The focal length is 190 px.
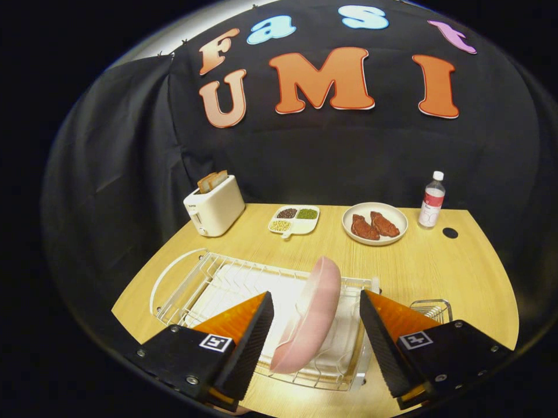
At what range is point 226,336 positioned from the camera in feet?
0.254

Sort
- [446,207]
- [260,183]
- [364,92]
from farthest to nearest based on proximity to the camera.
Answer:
[260,183] > [446,207] > [364,92]

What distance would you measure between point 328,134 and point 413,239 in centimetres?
47.4

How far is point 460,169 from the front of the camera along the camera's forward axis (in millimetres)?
415

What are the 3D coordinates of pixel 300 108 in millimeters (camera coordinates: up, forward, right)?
(406, 584, 59)

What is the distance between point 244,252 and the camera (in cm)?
52.6

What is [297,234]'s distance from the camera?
0.547 metres

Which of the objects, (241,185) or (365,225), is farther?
(241,185)

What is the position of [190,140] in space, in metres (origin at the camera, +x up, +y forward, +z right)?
(0.417, 0.893, -0.492)

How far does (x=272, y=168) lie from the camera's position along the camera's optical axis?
2.558 ft

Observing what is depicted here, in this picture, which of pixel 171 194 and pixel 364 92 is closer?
pixel 364 92

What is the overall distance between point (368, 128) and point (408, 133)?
13.6 centimetres

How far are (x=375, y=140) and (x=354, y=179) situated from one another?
179 millimetres

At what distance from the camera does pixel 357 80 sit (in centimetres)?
43.7

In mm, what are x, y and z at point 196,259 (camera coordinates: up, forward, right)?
(-169, 529, -258)

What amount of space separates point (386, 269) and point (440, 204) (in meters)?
0.254

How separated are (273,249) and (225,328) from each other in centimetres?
42.9

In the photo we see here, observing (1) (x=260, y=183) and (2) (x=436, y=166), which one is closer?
(2) (x=436, y=166)

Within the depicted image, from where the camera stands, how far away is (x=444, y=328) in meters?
0.046

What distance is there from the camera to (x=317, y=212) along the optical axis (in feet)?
2.006

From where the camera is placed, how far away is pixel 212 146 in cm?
87.0

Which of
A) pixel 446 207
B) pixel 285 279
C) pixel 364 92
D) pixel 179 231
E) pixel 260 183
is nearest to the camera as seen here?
pixel 285 279

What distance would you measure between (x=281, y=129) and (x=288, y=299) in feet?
2.090
